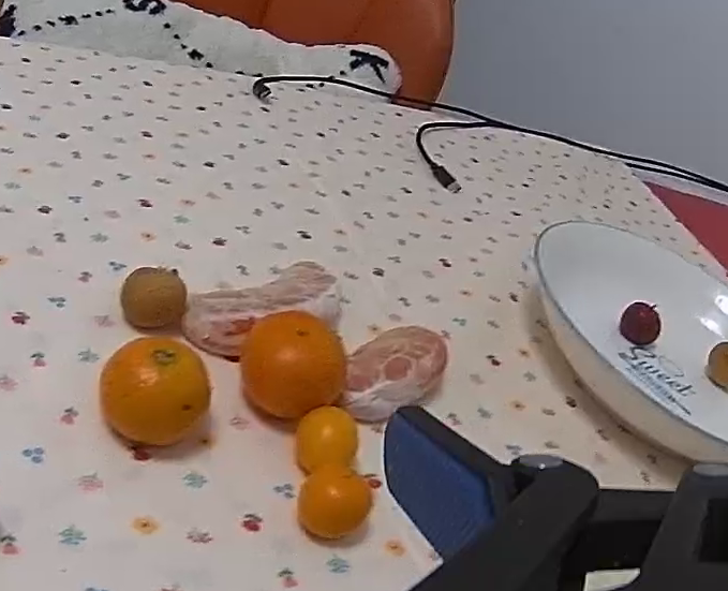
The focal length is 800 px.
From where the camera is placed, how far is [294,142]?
1.740 ft

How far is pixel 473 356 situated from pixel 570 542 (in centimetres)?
30.2

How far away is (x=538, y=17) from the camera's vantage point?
5.321 ft

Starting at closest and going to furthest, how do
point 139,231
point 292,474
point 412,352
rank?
1. point 292,474
2. point 412,352
3. point 139,231

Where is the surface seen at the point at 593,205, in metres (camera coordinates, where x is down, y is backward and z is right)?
(-0.070, -0.645, 0.194)

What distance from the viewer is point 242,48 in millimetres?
871

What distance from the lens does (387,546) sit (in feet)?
0.889

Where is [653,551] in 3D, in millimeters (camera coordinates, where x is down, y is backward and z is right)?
(28, -82, 33)

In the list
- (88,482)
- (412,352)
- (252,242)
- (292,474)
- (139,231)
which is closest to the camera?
(88,482)

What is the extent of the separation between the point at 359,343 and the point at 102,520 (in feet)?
0.532

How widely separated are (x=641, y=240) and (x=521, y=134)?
26.0cm

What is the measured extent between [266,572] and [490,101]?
64.70 inches

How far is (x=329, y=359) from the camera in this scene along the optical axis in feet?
0.969

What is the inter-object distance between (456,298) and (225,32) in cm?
56.8

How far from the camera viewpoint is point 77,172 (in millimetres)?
398

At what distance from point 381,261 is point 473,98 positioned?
1478 millimetres

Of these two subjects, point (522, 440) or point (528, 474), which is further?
point (522, 440)

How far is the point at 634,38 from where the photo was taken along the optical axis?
1.374m

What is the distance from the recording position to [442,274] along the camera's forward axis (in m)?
0.448

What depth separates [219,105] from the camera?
0.541 m

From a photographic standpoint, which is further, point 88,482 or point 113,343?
point 113,343

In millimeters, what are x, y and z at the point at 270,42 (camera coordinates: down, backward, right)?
(-294, -895, -102)
